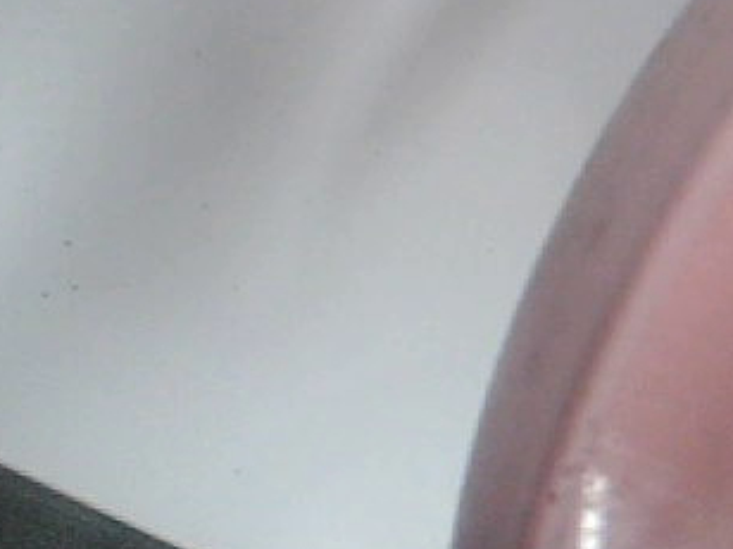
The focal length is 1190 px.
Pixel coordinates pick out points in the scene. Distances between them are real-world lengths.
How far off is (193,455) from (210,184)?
0.179 feet

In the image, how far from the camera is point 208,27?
0.204 metres

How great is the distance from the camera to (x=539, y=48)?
22.8cm

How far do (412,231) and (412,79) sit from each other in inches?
1.15

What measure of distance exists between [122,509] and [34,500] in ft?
2.412

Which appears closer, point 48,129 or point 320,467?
point 48,129

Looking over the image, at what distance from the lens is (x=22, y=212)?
7.99 inches

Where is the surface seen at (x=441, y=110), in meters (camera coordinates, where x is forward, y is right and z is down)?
(0.224, 0.014, -0.031)

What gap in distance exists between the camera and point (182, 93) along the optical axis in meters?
0.205

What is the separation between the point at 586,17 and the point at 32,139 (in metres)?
0.104

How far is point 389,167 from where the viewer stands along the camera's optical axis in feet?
0.735

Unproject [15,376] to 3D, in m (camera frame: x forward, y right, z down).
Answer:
(0.214, -0.061, 0.018)

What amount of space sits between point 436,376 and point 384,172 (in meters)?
0.046

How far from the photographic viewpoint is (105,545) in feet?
3.167

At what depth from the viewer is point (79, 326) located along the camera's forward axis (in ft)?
0.700

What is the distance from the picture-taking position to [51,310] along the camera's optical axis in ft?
0.692

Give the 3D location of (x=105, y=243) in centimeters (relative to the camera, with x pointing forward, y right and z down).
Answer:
(20.9, -4.5, -0.5)

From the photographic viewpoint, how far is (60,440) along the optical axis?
22.1 cm

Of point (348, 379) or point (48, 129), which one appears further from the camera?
point (348, 379)

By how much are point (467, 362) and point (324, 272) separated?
0.040 metres

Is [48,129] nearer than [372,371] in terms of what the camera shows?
Yes
